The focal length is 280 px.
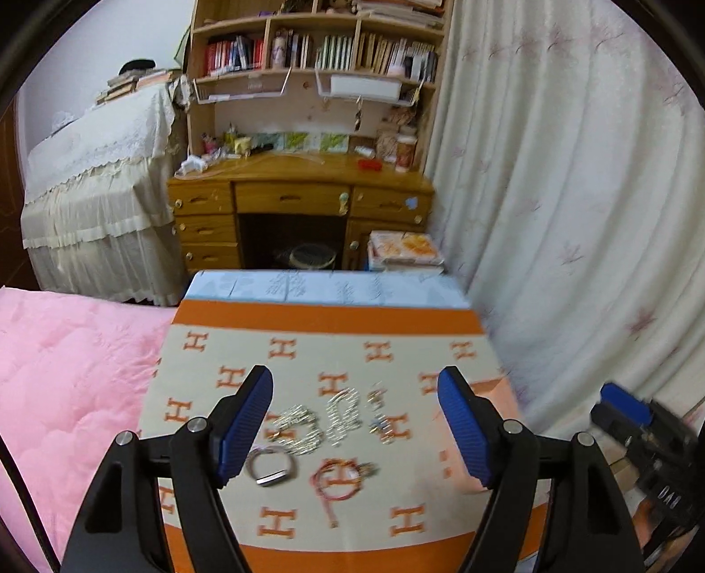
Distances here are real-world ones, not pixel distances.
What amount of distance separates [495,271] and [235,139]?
1.41 metres

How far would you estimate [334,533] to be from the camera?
24.5cm

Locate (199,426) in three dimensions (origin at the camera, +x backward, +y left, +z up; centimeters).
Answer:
(-6.9, 4.8, -4.3)

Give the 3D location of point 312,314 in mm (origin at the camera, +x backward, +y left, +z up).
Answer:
(-549, 82, -56)

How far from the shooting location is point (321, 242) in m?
1.37

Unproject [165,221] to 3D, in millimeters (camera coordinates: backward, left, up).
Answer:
(-1097, 919, 329)

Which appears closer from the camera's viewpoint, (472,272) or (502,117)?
(502,117)

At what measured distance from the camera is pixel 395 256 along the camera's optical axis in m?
0.93

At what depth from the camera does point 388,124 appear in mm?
1286

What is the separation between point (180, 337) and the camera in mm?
458

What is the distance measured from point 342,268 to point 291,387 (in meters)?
0.94

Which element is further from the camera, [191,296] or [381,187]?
[381,187]

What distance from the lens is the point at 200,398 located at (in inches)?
14.70

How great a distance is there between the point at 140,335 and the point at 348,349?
58.5 centimetres

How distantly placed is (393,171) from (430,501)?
125.3cm

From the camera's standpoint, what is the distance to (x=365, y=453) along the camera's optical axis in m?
0.34

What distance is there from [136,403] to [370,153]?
4.723 ft

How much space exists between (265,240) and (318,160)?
0.50 metres

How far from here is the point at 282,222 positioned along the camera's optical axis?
4.321 ft

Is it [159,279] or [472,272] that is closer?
[472,272]

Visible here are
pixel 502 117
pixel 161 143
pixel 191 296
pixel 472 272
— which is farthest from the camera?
pixel 161 143

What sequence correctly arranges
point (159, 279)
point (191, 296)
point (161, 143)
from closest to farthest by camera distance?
point (191, 296), point (161, 143), point (159, 279)

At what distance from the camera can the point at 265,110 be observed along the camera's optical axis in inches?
49.49
